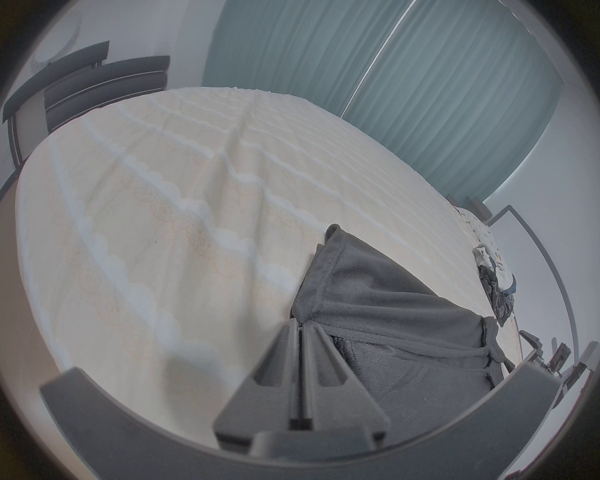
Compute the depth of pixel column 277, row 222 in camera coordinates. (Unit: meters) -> about 0.148 m
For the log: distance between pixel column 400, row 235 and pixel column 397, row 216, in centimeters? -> about 6.0 cm
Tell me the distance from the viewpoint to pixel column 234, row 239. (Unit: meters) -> about 0.118 m
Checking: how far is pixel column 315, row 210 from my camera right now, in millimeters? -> about 184 mm
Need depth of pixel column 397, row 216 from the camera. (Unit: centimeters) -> about 28.3 cm
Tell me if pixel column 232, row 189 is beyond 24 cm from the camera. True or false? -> false
